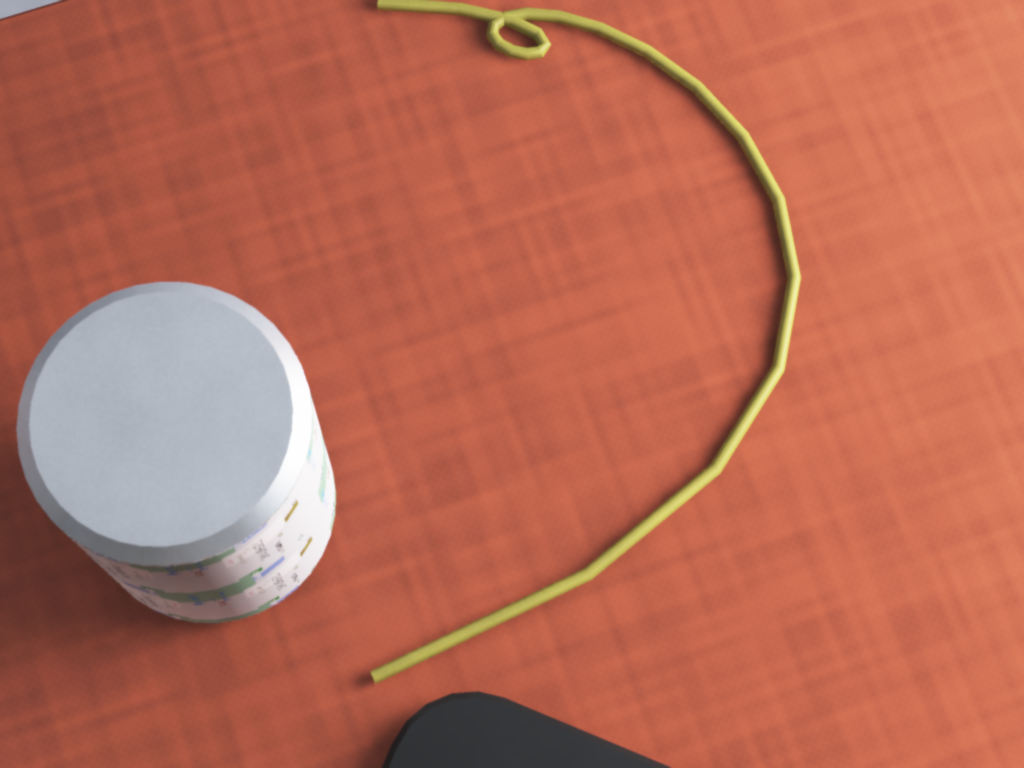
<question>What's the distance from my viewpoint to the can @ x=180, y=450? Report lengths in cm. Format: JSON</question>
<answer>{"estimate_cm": 47}</answer>
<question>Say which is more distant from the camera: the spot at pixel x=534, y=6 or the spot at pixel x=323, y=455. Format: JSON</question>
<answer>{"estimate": "spot at pixel x=534, y=6"}</answer>
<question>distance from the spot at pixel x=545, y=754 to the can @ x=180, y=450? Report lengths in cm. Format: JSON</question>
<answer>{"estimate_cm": 15}</answer>
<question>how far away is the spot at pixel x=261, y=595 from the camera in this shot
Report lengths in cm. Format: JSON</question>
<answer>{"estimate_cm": 54}</answer>
